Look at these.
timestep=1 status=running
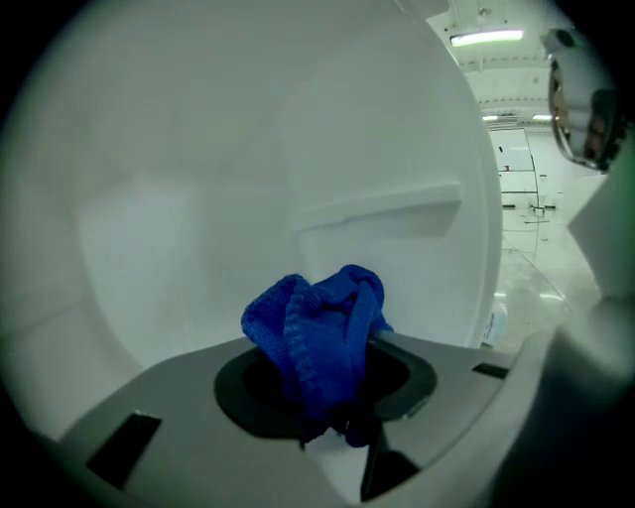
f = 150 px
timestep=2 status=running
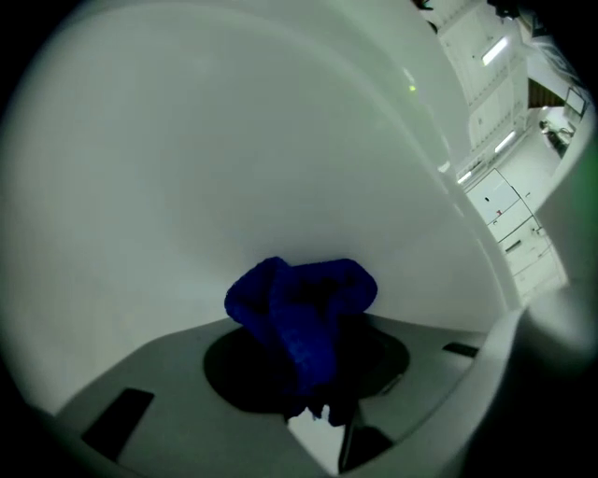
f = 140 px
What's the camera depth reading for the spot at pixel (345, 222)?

9.1cm

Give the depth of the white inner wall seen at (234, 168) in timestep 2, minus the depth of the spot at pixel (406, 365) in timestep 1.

3.3cm

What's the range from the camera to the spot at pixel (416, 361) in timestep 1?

5.2cm

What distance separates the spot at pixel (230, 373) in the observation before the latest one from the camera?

4.9cm

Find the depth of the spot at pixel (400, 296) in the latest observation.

10.2cm

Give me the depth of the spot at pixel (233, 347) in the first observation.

6.4cm

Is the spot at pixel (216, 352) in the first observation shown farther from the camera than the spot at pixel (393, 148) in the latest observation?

no

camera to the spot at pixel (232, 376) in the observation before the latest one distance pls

4.8cm

